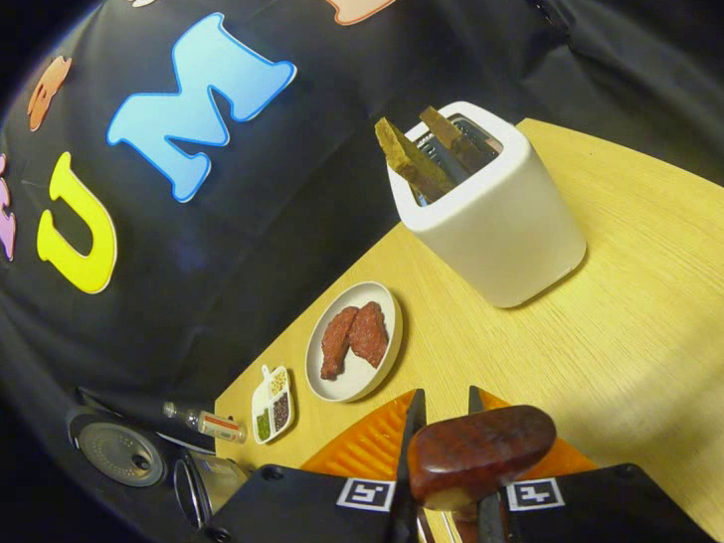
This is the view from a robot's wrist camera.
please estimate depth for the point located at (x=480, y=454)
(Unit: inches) 2.4
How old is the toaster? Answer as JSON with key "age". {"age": "can't tell from the photo"}
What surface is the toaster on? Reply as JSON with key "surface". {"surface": "light wood-grain tabletop"}
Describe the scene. A white toaster with two slices of bread sticking out stands on a light wooden table, near a bowl of reddish-brown chicken pieces and a small divided dish. A gripper with orange fingers is at the bottom, with a glossy reddish-brown object in front of it. Behind the table hangs a black backdrop decorated with large colorful letters.
